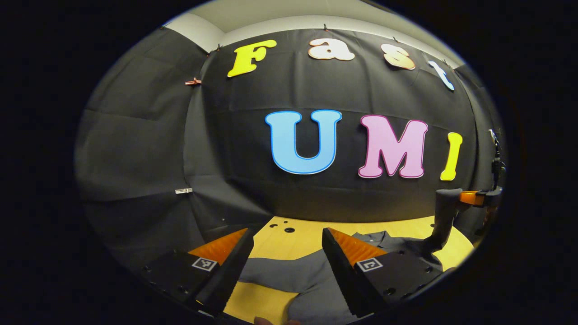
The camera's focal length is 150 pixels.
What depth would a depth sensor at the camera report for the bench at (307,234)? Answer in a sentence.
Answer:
The range from the camera to the bench at (307,234) is 24.2 in.
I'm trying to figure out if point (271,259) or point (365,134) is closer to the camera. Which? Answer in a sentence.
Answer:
Checking point (271,259) against point (365,134), the one with less depth is point (271,259).
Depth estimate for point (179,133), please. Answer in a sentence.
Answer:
Point (179,133) lies at roughly 23.5 in from the camera.
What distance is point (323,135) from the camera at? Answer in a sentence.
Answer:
The distance between the camera and point (323,135) comes out to 23.5 in.
